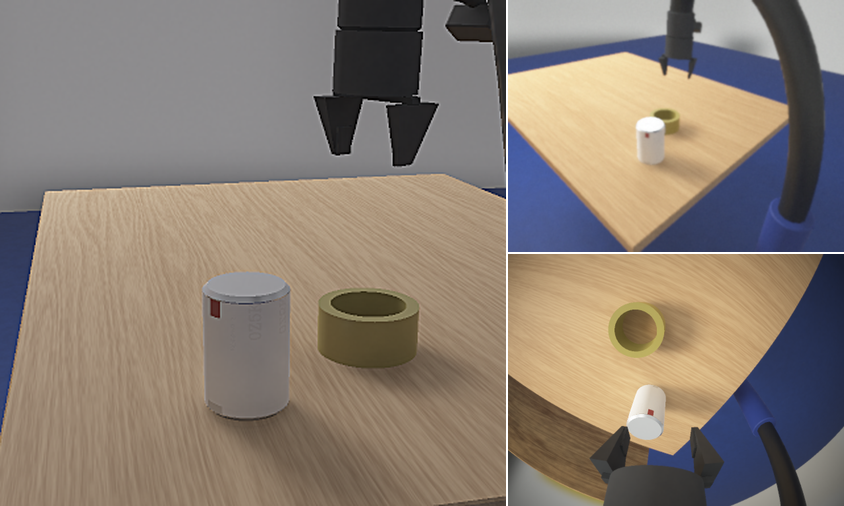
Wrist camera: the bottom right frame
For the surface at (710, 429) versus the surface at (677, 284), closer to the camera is the surface at (677, 284).
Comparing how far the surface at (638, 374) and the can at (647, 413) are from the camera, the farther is the surface at (638, 374).
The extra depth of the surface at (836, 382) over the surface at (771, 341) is 104 cm.
